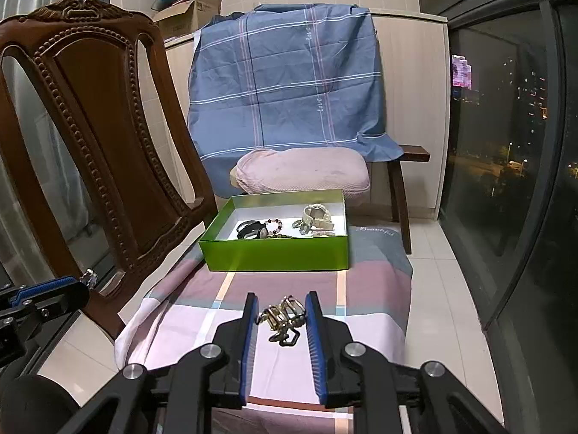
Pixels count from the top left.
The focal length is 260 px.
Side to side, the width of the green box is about 12.0 in.
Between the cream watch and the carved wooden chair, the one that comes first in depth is the carved wooden chair.
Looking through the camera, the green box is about 18.5 in away.
